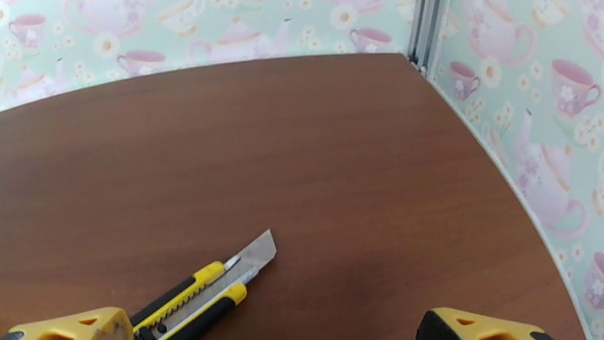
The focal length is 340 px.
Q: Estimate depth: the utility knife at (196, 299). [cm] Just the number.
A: 17.7
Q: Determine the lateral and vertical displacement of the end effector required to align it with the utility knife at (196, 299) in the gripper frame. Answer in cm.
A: left by 5.1, then down by 6.8
